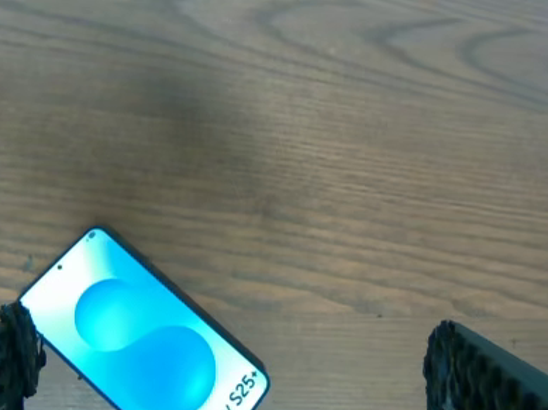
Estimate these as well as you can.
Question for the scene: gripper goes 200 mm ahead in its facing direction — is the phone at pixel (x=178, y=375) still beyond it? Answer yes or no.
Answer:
No
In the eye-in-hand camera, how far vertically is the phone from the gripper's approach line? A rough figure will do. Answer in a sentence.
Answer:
Move 159 mm down.
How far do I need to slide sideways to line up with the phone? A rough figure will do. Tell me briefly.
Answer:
34 mm to the left, more or less.
